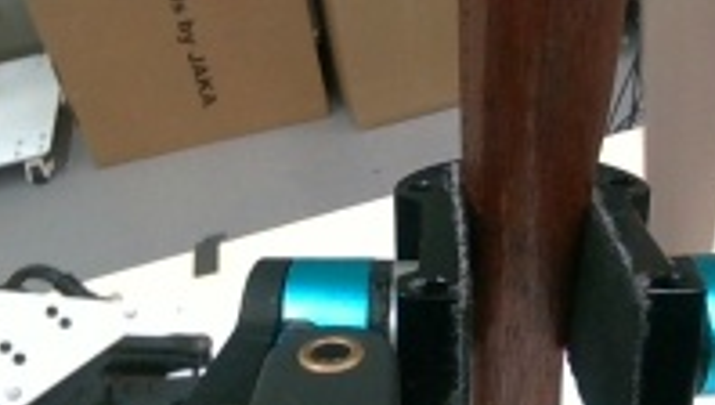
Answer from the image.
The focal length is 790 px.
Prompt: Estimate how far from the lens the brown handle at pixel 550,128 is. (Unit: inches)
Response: 3.3 in

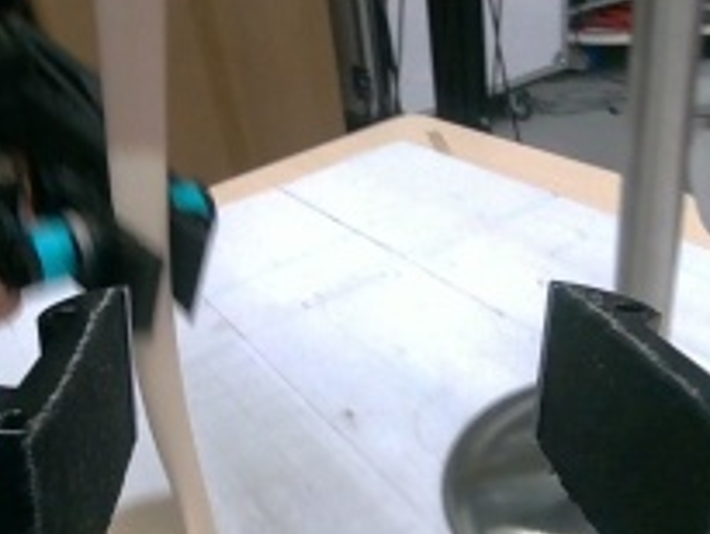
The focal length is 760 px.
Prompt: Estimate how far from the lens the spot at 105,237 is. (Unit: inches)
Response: 6.7 in

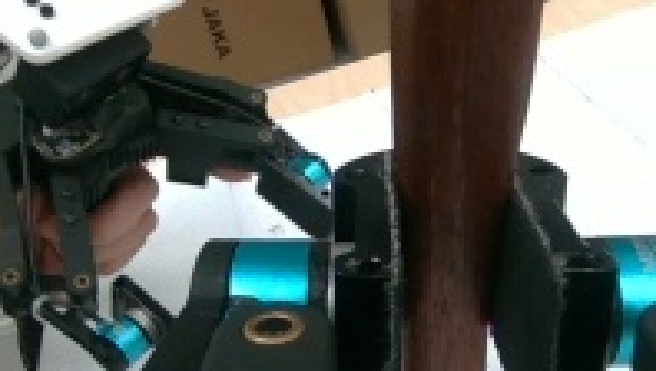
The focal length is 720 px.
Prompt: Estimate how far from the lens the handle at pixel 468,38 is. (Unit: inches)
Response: 3.1 in

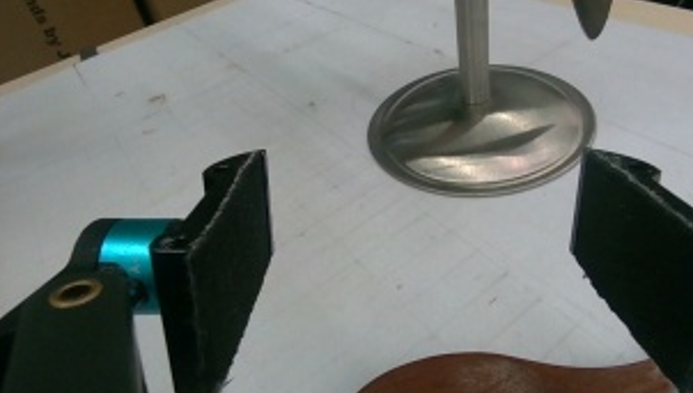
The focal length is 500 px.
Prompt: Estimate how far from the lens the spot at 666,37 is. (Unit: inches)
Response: 14.1 in

